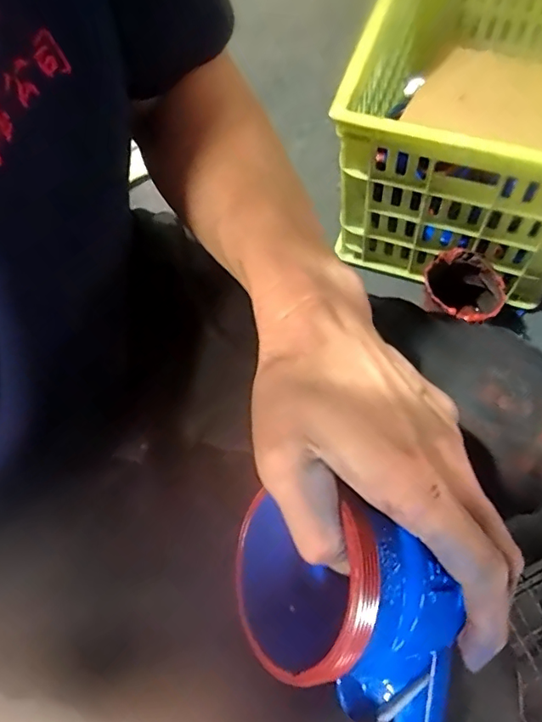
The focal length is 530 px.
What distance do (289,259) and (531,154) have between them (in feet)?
1.549

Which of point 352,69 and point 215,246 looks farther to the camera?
point 352,69

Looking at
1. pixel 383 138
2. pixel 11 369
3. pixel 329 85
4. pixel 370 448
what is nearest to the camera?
pixel 370 448

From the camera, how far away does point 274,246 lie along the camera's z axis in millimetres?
245

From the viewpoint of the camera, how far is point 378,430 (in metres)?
0.199

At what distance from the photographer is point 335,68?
1073mm

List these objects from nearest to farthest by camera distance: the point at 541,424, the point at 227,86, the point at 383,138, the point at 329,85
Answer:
the point at 541,424
the point at 227,86
the point at 383,138
the point at 329,85

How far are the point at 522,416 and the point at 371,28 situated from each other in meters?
0.615

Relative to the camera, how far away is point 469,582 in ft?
0.626

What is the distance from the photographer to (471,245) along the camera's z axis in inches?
29.35

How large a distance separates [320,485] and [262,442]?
2.9 cm

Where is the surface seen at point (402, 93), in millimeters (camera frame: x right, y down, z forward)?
(237, -482, 932)

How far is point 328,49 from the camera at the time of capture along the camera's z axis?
3.547 ft

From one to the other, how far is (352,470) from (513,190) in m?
0.572

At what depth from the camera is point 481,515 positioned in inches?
7.97

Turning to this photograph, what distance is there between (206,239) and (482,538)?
20.9cm

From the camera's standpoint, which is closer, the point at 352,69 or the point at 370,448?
the point at 370,448

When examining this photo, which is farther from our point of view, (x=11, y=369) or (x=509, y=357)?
(x=509, y=357)

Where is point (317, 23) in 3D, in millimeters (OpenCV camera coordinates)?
(99, -717, 1107)

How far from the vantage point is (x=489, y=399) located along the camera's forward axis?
283mm

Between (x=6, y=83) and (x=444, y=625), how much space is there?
0.262m

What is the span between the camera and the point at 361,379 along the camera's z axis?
0.214 m

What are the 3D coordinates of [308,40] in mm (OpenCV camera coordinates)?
(83, -696, 1133)
